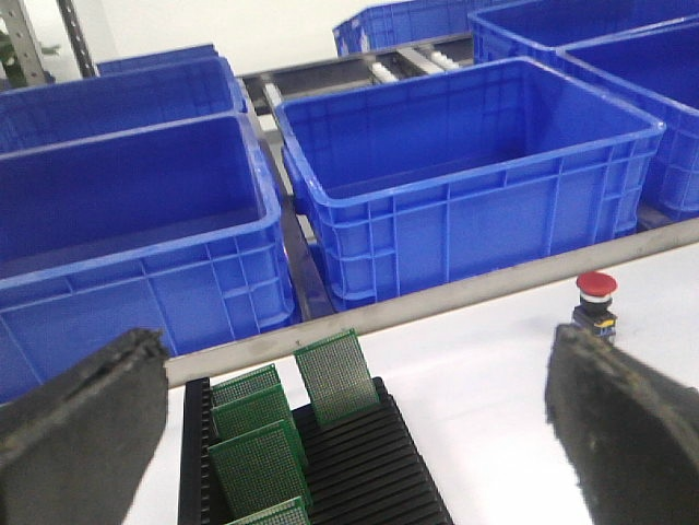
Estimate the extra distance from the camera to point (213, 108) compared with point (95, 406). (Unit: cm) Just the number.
98.2

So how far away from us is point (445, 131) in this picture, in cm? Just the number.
88.4

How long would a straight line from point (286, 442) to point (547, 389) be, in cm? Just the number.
34.4

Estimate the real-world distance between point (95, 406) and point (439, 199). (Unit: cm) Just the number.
53.2

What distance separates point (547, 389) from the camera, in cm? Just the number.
10.0

